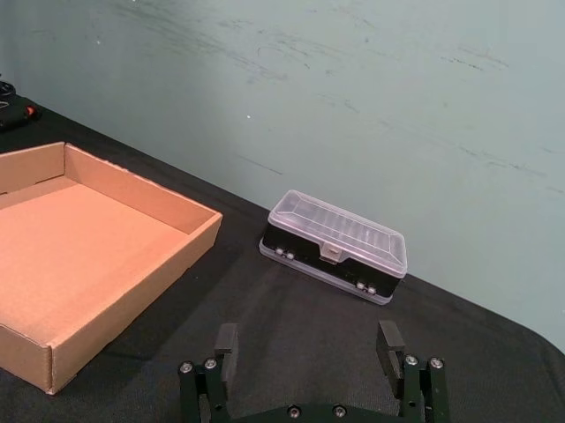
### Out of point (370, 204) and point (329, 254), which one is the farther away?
Point (370, 204)

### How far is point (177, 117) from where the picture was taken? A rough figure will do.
79cm

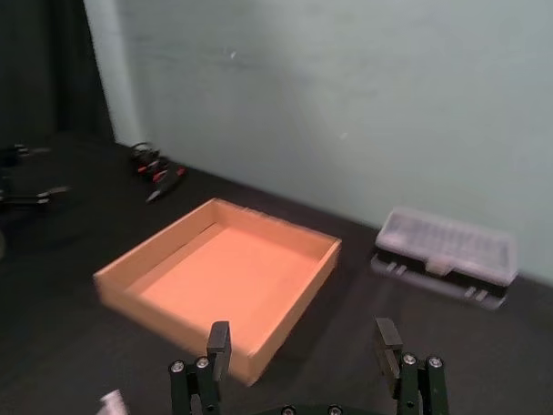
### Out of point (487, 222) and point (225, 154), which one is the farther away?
Point (225, 154)

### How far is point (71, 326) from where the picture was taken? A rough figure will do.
36cm

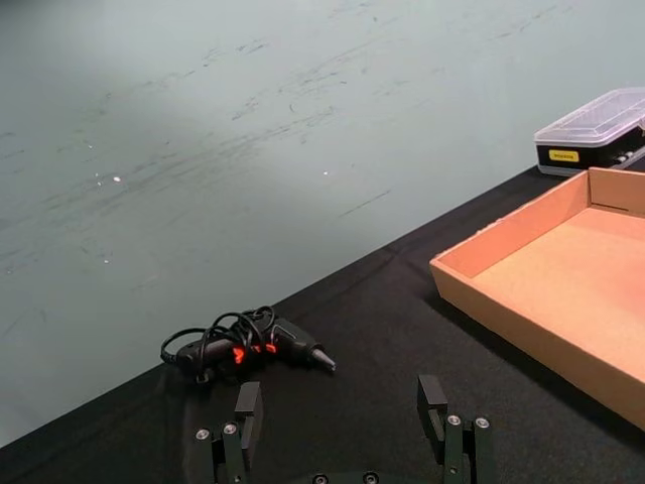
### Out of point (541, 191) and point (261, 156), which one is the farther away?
Point (261, 156)

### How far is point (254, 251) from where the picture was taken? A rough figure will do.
72cm

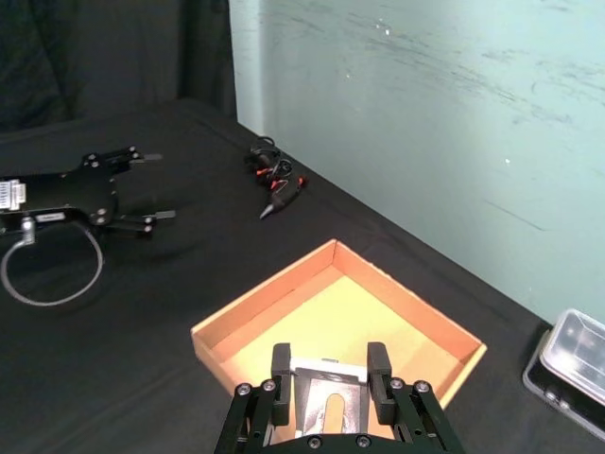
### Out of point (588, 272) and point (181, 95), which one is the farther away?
Point (181, 95)

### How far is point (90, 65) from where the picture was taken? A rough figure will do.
77cm

